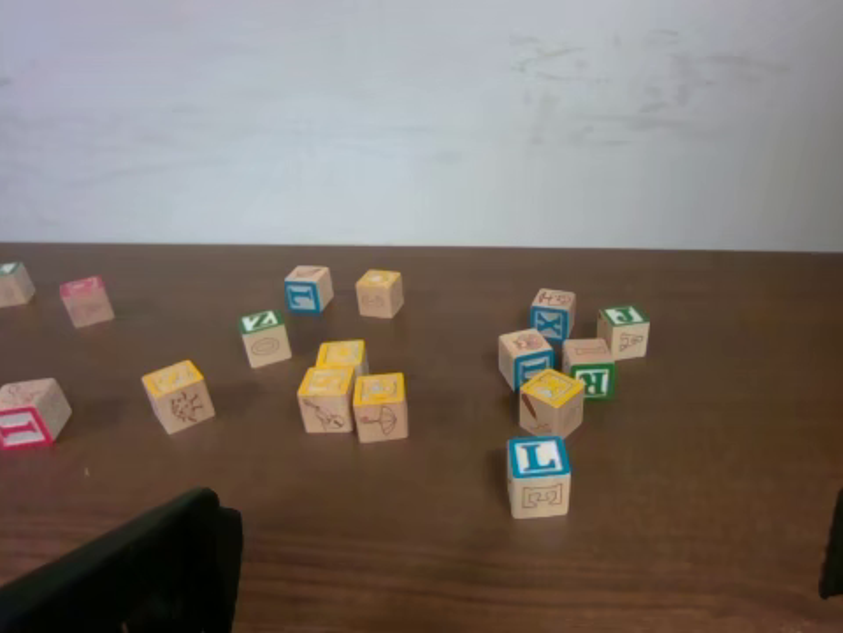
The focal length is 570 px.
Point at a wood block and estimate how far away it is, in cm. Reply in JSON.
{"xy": [550, 412], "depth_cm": 34.7}
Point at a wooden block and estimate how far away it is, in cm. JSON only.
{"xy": [176, 385], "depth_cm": 36.3}
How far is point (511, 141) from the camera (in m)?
0.575
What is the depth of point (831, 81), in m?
0.534
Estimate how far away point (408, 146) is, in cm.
58.2
